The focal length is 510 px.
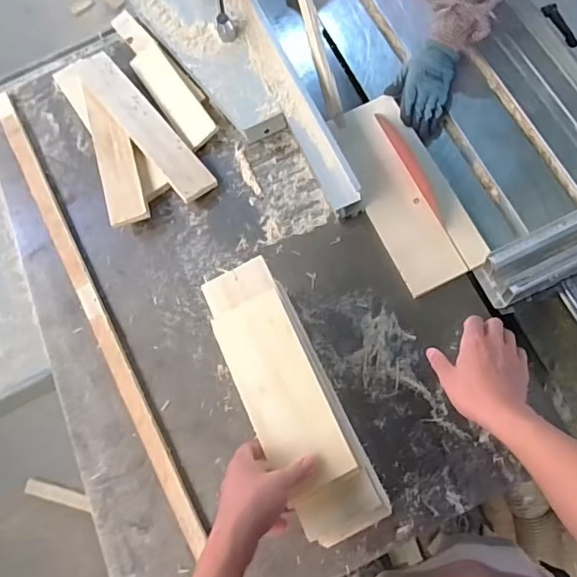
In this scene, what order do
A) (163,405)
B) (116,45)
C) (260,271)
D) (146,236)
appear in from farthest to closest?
(116,45), (146,236), (163,405), (260,271)

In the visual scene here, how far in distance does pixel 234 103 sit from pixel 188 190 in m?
0.164

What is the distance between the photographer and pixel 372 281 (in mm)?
765

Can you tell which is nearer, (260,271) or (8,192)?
(260,271)

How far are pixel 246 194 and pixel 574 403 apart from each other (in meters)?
0.645

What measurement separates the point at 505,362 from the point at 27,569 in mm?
1218

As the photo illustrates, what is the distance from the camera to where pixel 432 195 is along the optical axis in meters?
0.764

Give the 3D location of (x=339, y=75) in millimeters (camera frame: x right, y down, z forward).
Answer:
(92, -368, 867)

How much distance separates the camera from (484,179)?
786mm

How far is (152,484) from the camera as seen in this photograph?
2.315ft

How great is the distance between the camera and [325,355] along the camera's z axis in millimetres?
749

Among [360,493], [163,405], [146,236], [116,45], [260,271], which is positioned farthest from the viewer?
[116,45]

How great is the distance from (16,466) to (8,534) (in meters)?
0.145

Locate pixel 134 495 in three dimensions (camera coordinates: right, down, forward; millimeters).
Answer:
(-199, 274, 707)

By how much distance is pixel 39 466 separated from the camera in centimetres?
132.1

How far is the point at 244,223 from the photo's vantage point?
831 mm

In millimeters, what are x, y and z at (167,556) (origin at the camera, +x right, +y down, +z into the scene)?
(-148, 337, 669)

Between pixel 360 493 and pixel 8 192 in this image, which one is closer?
pixel 360 493

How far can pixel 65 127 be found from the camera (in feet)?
3.037

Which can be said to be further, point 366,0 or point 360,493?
point 366,0

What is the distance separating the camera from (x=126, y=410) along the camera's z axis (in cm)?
74.3

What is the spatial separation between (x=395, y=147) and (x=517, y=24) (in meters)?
0.330

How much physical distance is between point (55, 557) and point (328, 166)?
112.5 cm
